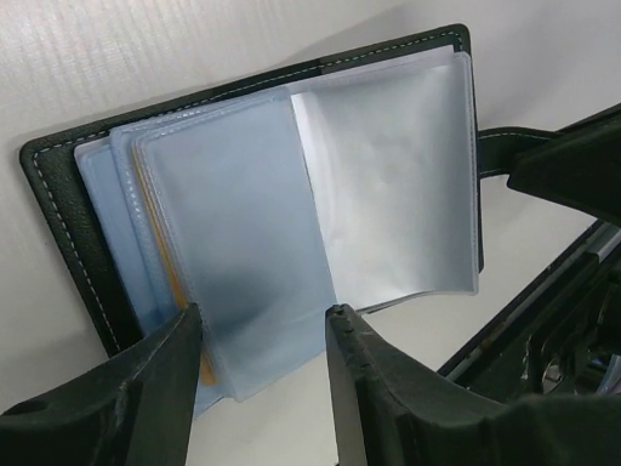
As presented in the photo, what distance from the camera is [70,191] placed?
0.408 feet

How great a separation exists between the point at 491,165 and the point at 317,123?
79mm

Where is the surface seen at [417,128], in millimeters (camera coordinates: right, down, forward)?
(39, -38, 177)

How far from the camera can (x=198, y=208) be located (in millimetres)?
143

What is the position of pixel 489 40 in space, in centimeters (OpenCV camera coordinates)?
(8.8, -9.5, 24.2)

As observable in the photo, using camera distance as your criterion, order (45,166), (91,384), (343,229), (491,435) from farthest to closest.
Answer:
1. (343,229)
2. (45,166)
3. (91,384)
4. (491,435)

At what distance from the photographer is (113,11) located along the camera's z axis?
0.130 meters

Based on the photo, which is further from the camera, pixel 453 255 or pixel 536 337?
pixel 536 337

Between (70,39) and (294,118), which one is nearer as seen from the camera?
(70,39)

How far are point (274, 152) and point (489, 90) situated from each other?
0.480ft

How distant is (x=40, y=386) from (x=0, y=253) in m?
0.041

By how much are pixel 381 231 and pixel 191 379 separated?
9.8 centimetres

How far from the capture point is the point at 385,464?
2.35 inches

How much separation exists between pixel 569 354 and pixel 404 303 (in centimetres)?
20.3

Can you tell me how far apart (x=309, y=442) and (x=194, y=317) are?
0.111 metres

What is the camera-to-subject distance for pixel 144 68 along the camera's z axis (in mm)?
138

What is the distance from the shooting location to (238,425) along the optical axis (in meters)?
0.182

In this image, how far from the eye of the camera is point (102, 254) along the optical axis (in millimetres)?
132

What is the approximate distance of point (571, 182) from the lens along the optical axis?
18.6 cm

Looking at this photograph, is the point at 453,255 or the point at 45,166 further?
the point at 453,255

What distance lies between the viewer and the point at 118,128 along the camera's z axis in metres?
0.128

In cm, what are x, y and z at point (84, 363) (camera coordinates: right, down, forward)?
(-6.9, 4.0, 13.9)

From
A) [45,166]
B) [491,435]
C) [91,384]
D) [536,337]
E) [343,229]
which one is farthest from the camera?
[536,337]
